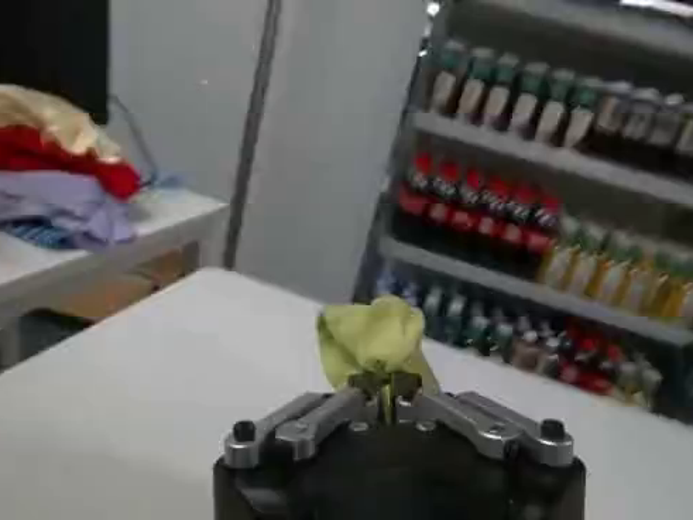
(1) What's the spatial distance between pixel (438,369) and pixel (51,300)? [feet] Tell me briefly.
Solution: About 1.6ft, straight-line.
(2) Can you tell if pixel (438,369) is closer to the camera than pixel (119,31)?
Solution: yep
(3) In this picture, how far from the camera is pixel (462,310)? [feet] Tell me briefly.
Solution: Looks like 4.5ft.
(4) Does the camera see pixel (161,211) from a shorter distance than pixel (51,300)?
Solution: nope
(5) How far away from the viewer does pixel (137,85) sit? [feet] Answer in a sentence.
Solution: I'd say 6.5ft.
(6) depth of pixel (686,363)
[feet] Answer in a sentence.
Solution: The depth is 4.1ft.
